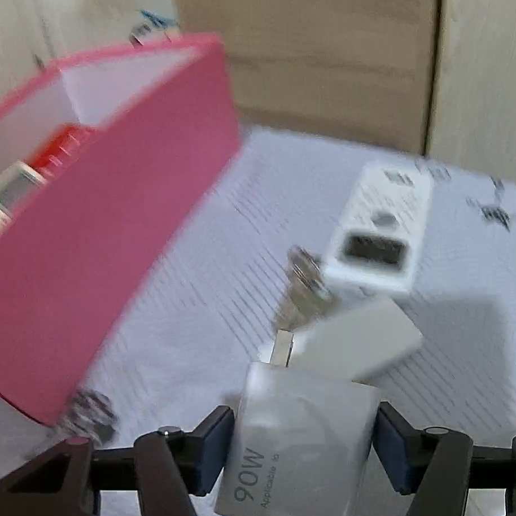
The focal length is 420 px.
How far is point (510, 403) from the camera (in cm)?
20.5
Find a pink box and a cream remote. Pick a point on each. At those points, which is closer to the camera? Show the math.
Pink box: pixel (29, 311), depth ≈ 17.9 cm
Cream remote: pixel (377, 239), depth ≈ 25.8 cm
Compare the depths: 17.9 < 25.8
Closer to the camera: pink box
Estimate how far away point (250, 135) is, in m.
0.38
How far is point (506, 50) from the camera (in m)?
0.42
